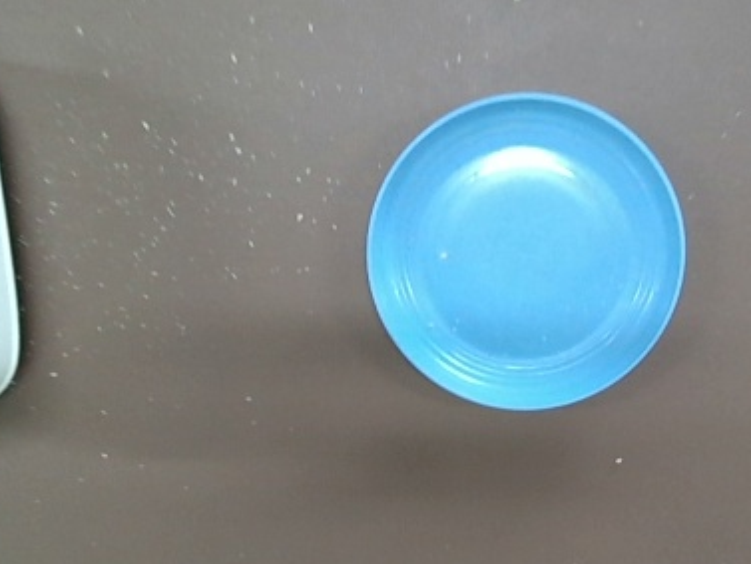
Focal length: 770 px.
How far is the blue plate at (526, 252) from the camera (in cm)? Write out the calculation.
True span ≈ 19.8 cm
Edge pixels: (367, 252), (684, 252)
Apparent span = 684 - 367 = 317 px
Depth = focal length * true span / apparent span = 770 * 19.8 / 317 = 48.1 cm
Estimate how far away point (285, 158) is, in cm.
49.0
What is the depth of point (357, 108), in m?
0.485
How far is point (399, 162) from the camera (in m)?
0.467
